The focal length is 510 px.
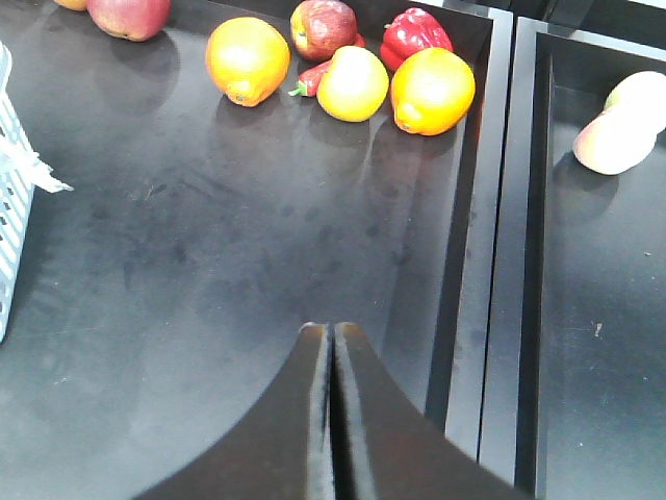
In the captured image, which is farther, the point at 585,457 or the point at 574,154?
the point at 574,154

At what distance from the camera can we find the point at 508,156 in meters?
0.52

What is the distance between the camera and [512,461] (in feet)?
1.19

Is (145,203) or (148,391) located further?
(145,203)

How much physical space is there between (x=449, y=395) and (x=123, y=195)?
1.210ft

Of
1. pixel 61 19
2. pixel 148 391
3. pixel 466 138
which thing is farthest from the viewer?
pixel 61 19

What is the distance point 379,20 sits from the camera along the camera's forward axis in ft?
2.22

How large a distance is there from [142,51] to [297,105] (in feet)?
0.70

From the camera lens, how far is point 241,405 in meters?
0.42

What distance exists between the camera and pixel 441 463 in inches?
2.71

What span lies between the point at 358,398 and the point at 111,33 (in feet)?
2.19

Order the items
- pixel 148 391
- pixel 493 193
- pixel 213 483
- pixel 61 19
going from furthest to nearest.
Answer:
pixel 61 19
pixel 493 193
pixel 148 391
pixel 213 483

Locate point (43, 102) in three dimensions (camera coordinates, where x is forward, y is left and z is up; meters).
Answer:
(0.587, 0.336, 0.145)

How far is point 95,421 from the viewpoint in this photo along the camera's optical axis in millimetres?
407

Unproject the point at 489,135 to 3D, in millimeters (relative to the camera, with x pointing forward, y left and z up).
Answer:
(533, -153, 98)

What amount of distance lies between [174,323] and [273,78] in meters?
0.29

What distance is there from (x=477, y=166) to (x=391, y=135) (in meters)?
0.14

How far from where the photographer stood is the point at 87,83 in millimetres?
610

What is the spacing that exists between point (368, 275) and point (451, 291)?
8.2 centimetres

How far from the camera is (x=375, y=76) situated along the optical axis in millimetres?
572

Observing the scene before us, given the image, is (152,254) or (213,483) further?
(152,254)

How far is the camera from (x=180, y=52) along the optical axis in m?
0.66

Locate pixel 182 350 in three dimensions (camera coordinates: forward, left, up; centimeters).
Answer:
(44.5, 13.6, -10.3)
